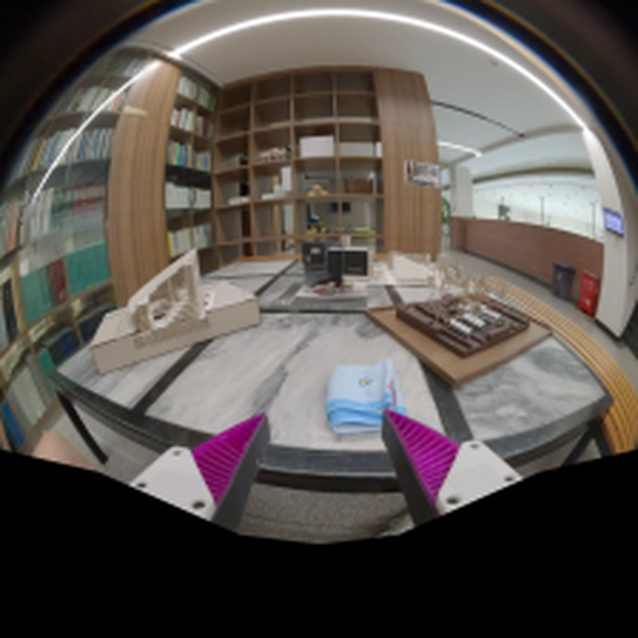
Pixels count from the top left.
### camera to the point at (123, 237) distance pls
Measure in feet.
4.7 ft

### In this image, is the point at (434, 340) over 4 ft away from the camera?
no

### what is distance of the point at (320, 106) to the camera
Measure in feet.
8.2 ft

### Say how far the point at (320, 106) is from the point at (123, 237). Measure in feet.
9.8 ft

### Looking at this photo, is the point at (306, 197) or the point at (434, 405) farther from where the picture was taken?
the point at (306, 197)

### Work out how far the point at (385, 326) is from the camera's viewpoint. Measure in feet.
2.2 ft

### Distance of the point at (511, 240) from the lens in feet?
14.1 ft

